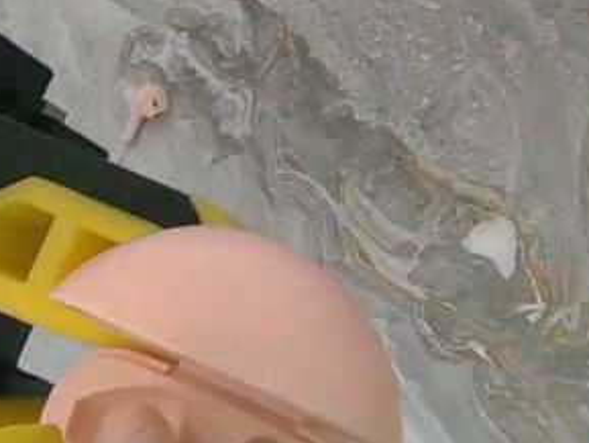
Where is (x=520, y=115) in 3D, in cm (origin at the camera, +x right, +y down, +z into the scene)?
(8.3, -3.9, 28.6)

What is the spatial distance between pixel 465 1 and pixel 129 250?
24.8 centimetres

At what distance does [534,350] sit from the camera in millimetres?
263

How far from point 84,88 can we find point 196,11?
0.246ft

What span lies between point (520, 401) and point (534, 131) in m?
0.094

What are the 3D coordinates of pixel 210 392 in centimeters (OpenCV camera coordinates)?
(-1.1, 2.2, 10.4)

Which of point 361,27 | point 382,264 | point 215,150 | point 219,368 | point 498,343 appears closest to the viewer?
point 219,368

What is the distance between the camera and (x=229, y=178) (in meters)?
0.349

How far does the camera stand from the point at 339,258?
1.017 ft

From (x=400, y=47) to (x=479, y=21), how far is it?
0.034 meters

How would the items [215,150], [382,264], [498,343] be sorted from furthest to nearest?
[215,150] > [382,264] > [498,343]

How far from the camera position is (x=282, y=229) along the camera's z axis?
0.327 meters

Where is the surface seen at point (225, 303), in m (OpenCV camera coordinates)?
(-0.008, 0.009, 0.090)

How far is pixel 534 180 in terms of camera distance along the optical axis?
0.909 ft

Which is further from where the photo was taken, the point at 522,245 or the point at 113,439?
the point at 522,245

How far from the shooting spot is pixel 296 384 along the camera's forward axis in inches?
3.41

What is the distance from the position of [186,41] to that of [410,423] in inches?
8.29

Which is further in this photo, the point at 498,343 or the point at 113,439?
the point at 498,343

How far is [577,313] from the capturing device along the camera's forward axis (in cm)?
25.9

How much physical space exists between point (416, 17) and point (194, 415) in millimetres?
250

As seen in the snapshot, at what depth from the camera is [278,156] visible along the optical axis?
1.109ft

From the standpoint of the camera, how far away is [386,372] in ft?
0.304

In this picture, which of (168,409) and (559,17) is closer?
(168,409)
